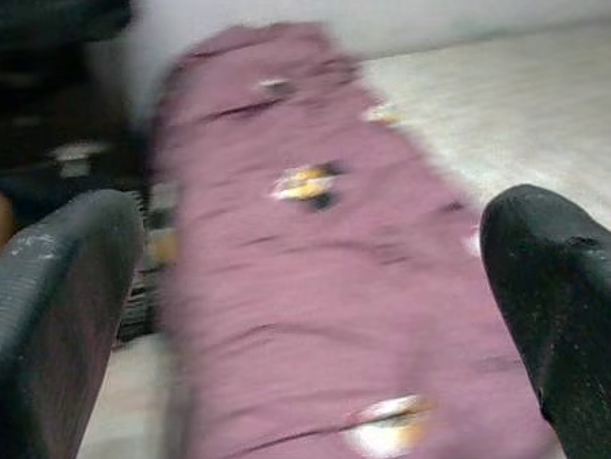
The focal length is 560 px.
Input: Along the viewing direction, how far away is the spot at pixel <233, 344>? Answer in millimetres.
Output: 624 mm.
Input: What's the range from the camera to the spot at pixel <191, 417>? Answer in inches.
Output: The camera is 23.3 in from the spot at pixel <191, 417>.
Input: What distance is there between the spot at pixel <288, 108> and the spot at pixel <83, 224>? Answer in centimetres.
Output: Approximately 110.4 cm.
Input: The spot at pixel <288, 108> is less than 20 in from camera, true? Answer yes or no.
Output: no
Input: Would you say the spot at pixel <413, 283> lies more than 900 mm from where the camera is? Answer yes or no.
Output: no
